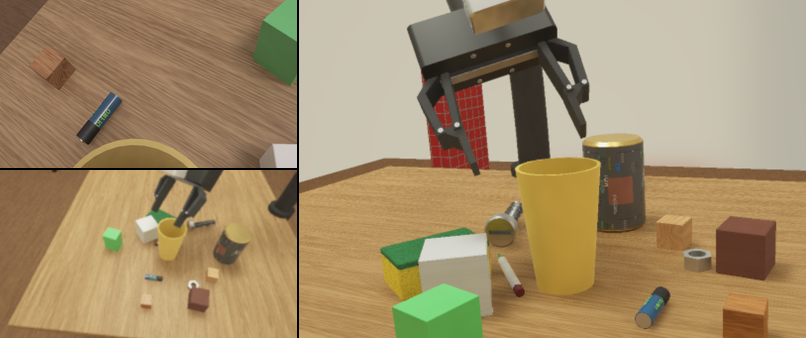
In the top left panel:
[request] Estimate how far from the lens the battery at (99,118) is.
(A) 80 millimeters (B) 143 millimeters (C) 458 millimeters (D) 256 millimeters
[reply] D
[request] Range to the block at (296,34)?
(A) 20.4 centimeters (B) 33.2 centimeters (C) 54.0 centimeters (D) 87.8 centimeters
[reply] A
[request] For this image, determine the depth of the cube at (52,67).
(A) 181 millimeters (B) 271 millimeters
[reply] B
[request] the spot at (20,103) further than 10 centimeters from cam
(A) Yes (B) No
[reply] A
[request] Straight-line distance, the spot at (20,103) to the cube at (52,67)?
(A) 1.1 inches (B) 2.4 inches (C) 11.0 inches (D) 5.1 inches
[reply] B
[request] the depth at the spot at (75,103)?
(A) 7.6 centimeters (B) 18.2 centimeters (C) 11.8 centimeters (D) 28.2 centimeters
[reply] D
